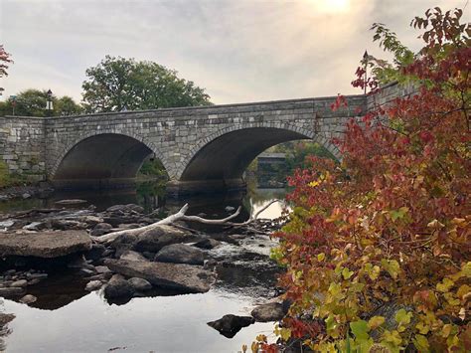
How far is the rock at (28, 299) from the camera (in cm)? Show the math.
Opposite edges: (19, 301), (36, 297)
Real size: about 32.0 cm
Size in the image = sqrt((36 - 19)^2 + (301 - 297)^2) = 17 px
Focal length: about 370 px
Distance = focal length * real size / size in the image = 370 * 32.0 / 17 = 696.5 cm
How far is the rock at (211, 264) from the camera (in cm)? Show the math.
Opposite edges: (203, 264), (218, 264)
Real size: about 37.4 cm
Size in the image = 218 - 203 = 15 px
Distance = focal length * real size / size in the image = 370 * 37.4 / 15 = 922.5 cm
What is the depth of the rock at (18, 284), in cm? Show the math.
Opposite edges: (9, 284), (27, 284)
Real size: about 35.7 cm
Size in the image = 27 - 9 = 18 px
Distance = focal length * real size / size in the image = 370 * 35.7 / 18 = 733.8 cm
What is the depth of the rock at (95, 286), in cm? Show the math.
Opposite edges: (84, 288), (103, 283)
Real size: about 38.2 cm
Size in the image = sqrt((103 - 84)^2 + (288 - 283)^2) = 20 px
Distance = focal length * real size / size in the image = 370 * 38.2 / 20 = 706.7 cm
